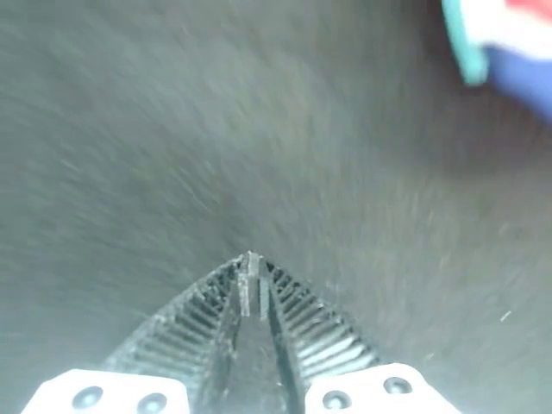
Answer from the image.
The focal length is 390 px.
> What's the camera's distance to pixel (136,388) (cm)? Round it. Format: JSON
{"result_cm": 7}
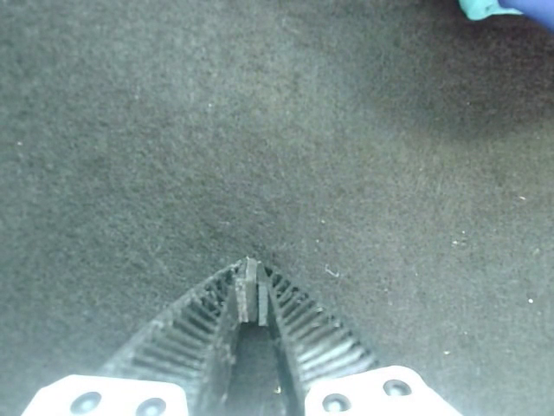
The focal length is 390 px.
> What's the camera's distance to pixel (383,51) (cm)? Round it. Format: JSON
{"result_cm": 15}
